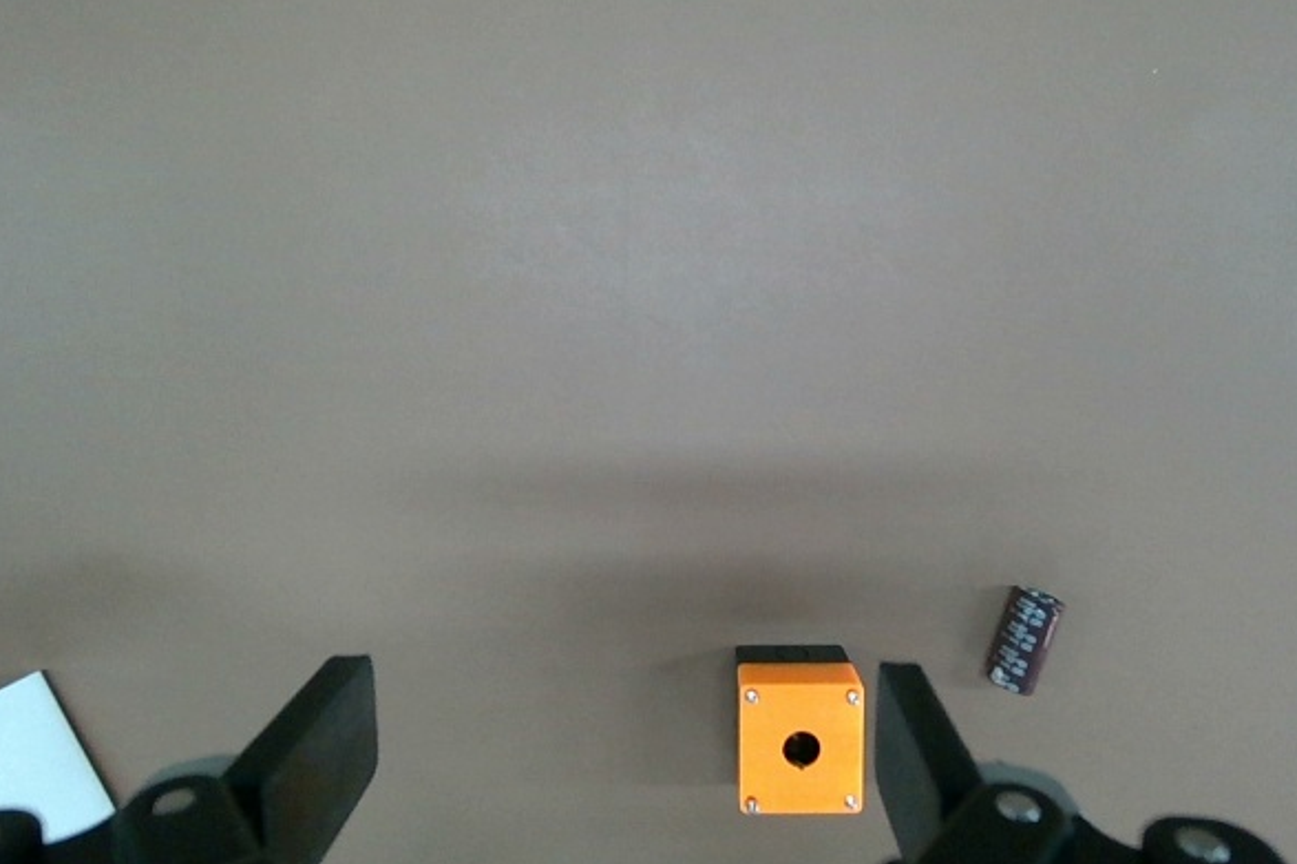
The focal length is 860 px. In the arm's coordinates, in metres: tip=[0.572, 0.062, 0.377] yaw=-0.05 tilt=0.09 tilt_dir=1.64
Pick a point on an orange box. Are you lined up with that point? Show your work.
Orange box: pixel (798, 741)
Spot straight below the gripper: (675, 450)
Error right in the picture ≈ 0.072 m
Error up in the picture ≈ -0.170 m
Picture right, in the arm's axes = (cos(yaw), sin(yaw)) = (cos(-0.05), sin(-0.05)) = (0.999, -0.050)
Picture up, in the arm's axes = (-sin(yaw), cos(yaw)) = (0.050, 0.999)
Move = error right · picture right + error up · picture up = 0.072 · (0.999, -0.050) + (-0.170) · (0.050, 0.999) = (0.063, -0.173) m
Target = tip + move = (0.572, 0.062) + (0.063, -0.173) = (0.635, -0.111) m
Length of the move = √(0.063² + (-0.173)²) = 0.184 m
Lined up (within 0.02 m)? 0.184 ≥ 0.02, so no
